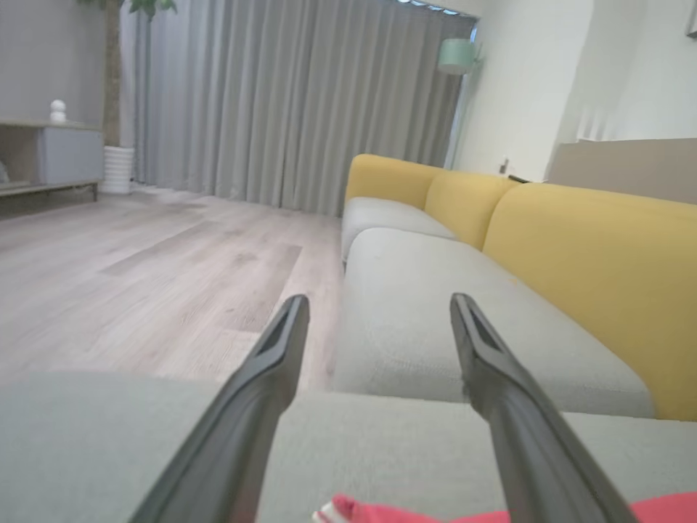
Q: What is the depth value of the yellow backrest at (639, 276)?
A: 0.73 m.
Q: Where along the depth axis is the spot at (187, 75), counting from the camera?
A: That's 3.34 m.
Q: What's the depth of the spot at (216, 110) in this frame?
A: 3.42 m, roughly.
